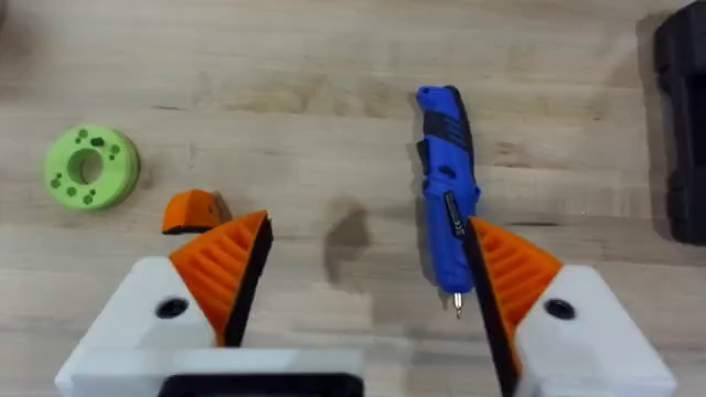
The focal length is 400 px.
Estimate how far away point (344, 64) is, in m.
0.439
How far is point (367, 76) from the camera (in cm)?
43.7
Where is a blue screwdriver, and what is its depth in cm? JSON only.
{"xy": [447, 189], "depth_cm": 38.1}
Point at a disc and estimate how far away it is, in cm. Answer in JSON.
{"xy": [91, 167], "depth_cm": 43.3}
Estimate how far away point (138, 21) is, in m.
0.451
